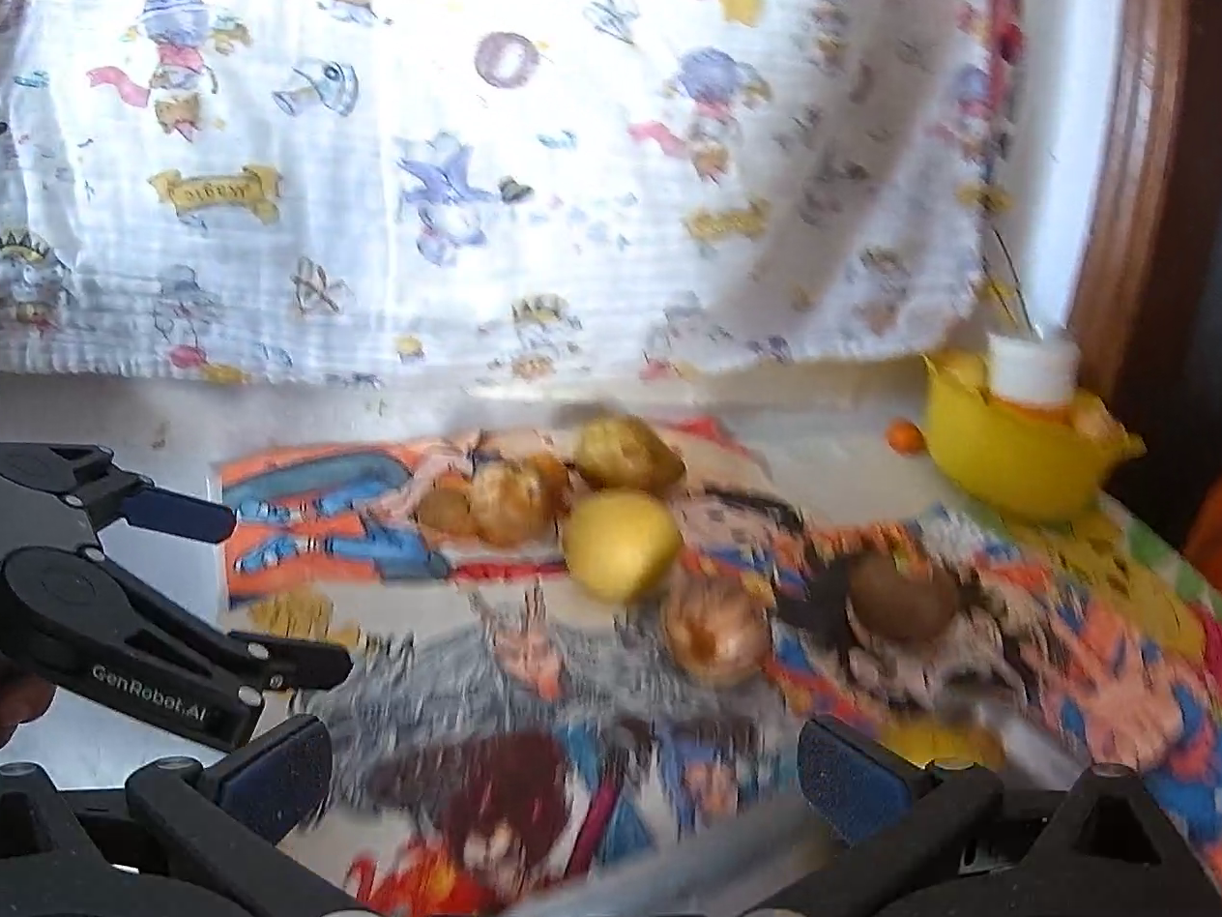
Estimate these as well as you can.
Input: Where the yellow fruit at 623,541 is the reference, is the cartoon-print cloth at 316,131 right or left of it in the photo?
Output: left
Input: From what you can see on screen, is the cartoon-print cloth at 316,131 up or down from the yellow fruit at 623,541?
Output: up
Input: Hey, can you tell me if the yellow fruit at 623,541 is wider than 13 centimeters? Write 1 for yes and 0 for no.
Output: 0
